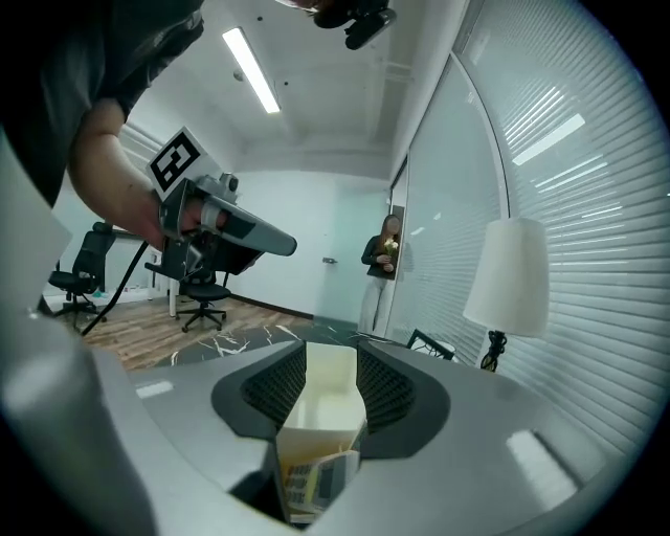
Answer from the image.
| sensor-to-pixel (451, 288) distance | 24.2 inches. |
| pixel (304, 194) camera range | 96.7 inches. |
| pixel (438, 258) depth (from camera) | 31.4 inches. |
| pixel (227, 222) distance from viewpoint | 5.3 inches. |
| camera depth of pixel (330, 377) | 11.6 inches. |
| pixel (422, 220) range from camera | 44.4 inches. |
